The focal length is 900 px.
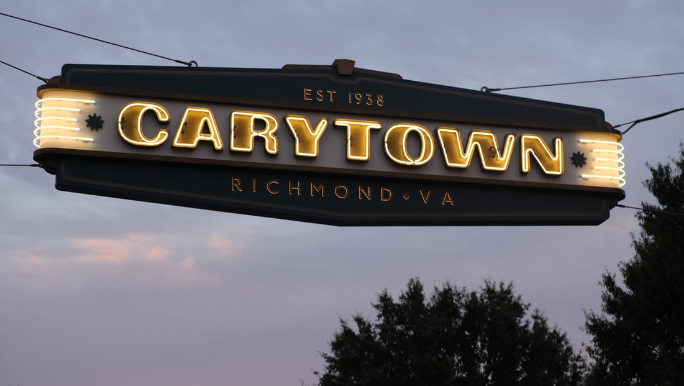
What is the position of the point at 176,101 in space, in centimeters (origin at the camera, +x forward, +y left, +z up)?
(964, 176, 97)

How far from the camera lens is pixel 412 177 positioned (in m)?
9.85

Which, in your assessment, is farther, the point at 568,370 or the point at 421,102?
the point at 568,370

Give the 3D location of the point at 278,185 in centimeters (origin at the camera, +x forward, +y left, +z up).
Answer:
(953, 67, 8)

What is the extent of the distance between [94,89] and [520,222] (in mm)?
4833

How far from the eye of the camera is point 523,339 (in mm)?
43174

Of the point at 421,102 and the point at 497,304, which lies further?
the point at 497,304

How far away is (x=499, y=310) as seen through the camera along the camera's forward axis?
4327 cm

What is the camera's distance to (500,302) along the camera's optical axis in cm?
4418

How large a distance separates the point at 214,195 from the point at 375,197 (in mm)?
1740

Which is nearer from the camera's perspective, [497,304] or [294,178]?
[294,178]

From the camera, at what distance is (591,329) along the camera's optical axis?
26981 millimetres

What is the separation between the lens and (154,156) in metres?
9.28

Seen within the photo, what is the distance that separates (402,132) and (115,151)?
3.12m

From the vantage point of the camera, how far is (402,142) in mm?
9996

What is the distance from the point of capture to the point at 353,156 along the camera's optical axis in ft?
32.1

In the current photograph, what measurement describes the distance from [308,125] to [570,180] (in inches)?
122

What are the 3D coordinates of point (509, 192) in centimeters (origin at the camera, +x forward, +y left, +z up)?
(1021, -188, 1)

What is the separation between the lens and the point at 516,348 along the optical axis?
140 ft

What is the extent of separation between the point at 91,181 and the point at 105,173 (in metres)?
0.17

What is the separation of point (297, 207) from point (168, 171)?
138 centimetres
